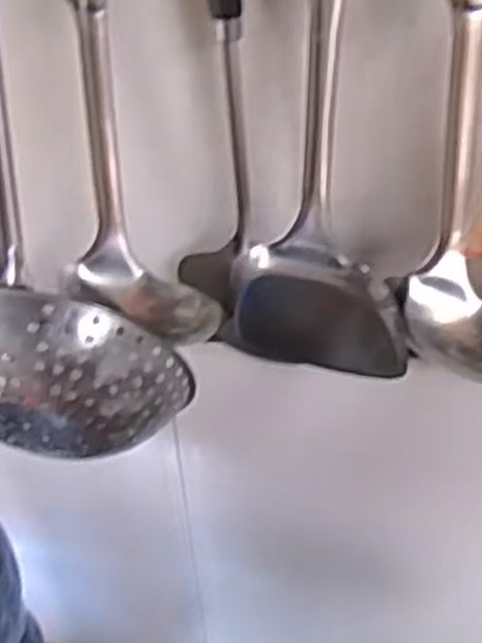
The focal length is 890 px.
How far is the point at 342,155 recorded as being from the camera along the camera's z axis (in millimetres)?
483

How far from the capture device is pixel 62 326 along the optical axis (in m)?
0.50

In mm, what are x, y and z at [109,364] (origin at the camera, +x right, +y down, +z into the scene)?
(-75, 24, 511)

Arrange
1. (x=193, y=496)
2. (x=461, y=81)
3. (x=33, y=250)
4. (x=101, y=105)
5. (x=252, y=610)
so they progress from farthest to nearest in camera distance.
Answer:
(x=252, y=610) > (x=193, y=496) > (x=33, y=250) > (x=101, y=105) > (x=461, y=81)

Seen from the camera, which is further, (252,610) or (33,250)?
(252,610)

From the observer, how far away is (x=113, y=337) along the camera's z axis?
20.00 inches

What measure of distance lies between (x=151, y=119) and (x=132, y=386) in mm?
155

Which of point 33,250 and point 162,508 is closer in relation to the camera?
point 33,250

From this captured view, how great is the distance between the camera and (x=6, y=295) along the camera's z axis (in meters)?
0.50

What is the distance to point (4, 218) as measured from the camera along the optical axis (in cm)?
48.2

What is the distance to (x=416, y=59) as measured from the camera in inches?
17.96

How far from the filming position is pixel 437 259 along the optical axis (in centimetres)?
46.0

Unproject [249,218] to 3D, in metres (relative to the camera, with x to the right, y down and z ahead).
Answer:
(0.005, -0.059, 0.505)

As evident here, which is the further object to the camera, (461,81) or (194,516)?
(194,516)

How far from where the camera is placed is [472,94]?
412mm

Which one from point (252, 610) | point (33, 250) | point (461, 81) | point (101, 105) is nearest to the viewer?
point (461, 81)

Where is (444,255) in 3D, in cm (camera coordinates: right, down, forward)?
(10.4, -3.4, 45.6)

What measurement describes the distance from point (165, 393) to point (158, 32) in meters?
0.21

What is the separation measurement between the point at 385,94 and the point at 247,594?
0.44 meters

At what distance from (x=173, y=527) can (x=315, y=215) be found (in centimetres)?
33.1

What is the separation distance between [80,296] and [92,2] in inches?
6.70

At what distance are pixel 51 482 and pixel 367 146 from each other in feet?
1.26

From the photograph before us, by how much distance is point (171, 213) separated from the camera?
1.735ft
